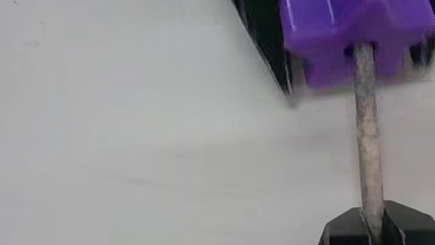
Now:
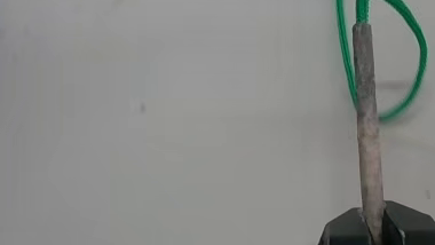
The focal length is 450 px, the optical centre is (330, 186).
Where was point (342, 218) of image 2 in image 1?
on the gripper
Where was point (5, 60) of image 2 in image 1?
out of view
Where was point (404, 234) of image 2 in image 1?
on the gripper
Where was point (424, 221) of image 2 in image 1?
on the gripper
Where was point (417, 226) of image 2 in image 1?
on the gripper
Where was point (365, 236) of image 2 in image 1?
on the gripper
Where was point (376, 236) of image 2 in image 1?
on the gripper
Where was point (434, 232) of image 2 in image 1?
on the gripper
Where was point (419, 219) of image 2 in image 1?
on the gripper
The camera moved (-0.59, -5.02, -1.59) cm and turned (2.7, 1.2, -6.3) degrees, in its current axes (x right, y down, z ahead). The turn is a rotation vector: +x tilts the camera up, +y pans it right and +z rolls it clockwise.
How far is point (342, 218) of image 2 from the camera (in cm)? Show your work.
In image 1: it moves with the camera, so can't triangulate
Depth by eye ≈ 8.8 cm
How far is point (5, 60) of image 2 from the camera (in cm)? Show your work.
In image 1: out of view, so can't triangulate
Depth by eye ≈ 14.0 cm
